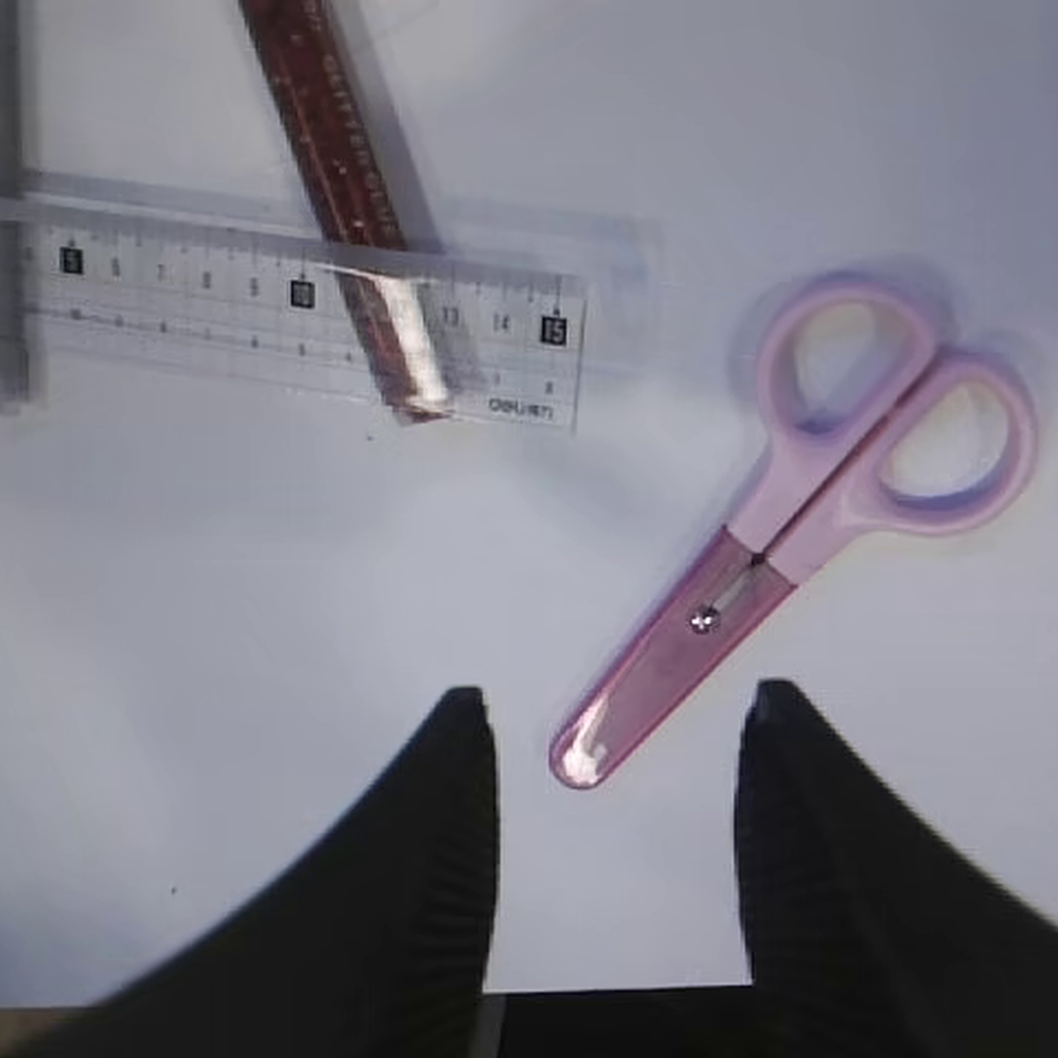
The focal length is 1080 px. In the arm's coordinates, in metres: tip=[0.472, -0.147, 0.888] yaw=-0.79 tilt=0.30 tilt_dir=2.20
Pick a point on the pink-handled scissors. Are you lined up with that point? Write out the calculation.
Pink-handled scissors: pixel (814, 519)
Going straight down, the gripper lands at: (744, 440)
Gap right in the picture ≈ 0.015 m
Gap up in the picture ≈ -0.013 m
Picture right, in the arm's axes = (cos(yaw), sin(yaw)) = (cos(-0.79), sin(-0.79)) = (0.704, -0.710)
Picture up, in the arm's axes = (-sin(yaw), cos(yaw)) = (0.710, 0.704)
Move = gap right × picture right + gap up × picture up = 0.015 × (0.704, -0.710) + (-0.013) × (0.710, 0.704) = (0.001, -0.020) m
New position = tip + move = (0.472, -0.147) + (0.001, -0.020) = (0.473, -0.167) m
Distance to move = √(0.001² + (-0.020)²) = 0.02002 m
Lined up (within 0.02 m)? 0.02002 ≥ 0.02, so no
